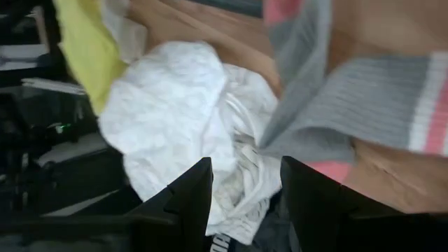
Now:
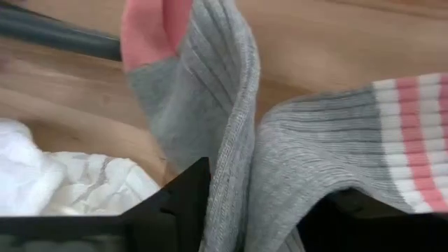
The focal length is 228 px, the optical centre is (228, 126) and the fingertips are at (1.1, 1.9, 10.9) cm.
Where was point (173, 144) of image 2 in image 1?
[285, 70]
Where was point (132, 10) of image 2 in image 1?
out of view
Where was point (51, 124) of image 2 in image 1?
[222, 45]
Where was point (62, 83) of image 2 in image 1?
[229, 22]
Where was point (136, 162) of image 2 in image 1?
[264, 76]
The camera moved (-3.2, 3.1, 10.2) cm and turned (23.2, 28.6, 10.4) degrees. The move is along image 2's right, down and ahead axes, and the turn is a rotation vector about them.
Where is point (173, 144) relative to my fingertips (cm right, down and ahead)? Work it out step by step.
Match in image 1: (285, 70)
Lens distortion: small
Corrected for the turn = (285, 70) rotated by (-23.2, -28.6, -10.4) degrees = (165, 167)
Shift in y = 167 - 144 = 23 px
Pixels from centre = 167 - 126 = 41 px
Depth = (focal length * move down - pixels from centre * move ahead) / shift = (228 * 3.1 - 41 * 10.2) / 23 = (706.8 - 418.2) / 23 = 288.6 / 23 = 12.5 cm
Right of the camera = (x - centre x) * depth / focal length = (173 - 228) * 12.5 / 228 = -3.0 cm
Down from the camera = (y - centre y) * depth / focal length = (144 - 126) * 12.5 / 228 = 1.0 cm
Offset = (right, down, depth) - fingertips = (-3.0, 1.0, 12.5) - (1.1, 1.9, 10.9) = (-4.1, -0.9, 1.6) cm
Between the fingers? no
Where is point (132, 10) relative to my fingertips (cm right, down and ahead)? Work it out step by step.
Match in image 1: out of view, so can't triangulate
Depth ~ 12.4 cm
Right of the camera = (x - centre x) * depth / focal length = (132 - 228) * 12.4 / 228 = -5.2 cm
Down from the camera = (y - centre y) * depth / focal length = (10 - 126) * 12.4 / 228 = -6.3 cm
Offset = (right, down, depth) - fingertips = (-5.2, -6.3, 12.4) - (1.1, 1.9, 10.9) = (-6.3, -8.2, 1.5) cm
Between the fingers? no
